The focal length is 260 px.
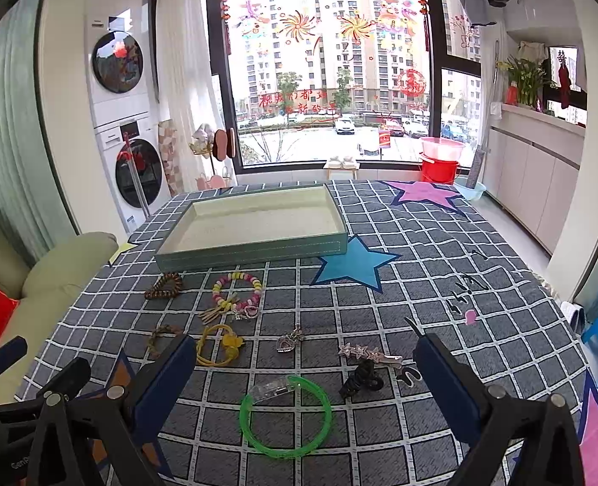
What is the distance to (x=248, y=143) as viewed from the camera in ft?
7.176

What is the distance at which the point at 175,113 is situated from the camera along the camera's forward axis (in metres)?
1.792

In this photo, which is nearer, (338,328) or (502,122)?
(338,328)

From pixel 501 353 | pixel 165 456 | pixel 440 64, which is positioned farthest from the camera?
pixel 440 64

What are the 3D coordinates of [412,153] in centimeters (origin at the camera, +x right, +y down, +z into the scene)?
(98.5, -79.9, 204.6)

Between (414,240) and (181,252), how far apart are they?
0.354m

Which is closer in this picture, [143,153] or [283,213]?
[283,213]

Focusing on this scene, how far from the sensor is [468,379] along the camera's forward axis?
6.3cm

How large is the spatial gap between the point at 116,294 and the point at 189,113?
1963mm

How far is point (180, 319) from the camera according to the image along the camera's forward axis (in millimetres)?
283

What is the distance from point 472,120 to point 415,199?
79.55 inches

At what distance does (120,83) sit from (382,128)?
203.6cm

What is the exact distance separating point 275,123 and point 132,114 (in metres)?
1.190

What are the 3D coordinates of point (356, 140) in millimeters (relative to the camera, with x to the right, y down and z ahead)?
(487, -885, 2073)

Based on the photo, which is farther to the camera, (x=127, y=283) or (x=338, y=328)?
(x=127, y=283)

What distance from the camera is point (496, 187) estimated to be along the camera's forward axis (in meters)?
1.626

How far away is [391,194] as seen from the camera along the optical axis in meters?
0.550

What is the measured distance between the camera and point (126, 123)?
51.95 inches

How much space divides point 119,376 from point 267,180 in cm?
216.6

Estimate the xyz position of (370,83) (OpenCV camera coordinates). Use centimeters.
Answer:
(57.2, -131.6, 178.6)

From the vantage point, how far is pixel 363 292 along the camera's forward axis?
29.9cm

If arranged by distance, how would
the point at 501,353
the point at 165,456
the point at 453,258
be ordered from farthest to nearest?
the point at 453,258 → the point at 501,353 → the point at 165,456

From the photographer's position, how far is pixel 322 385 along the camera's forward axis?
203 millimetres
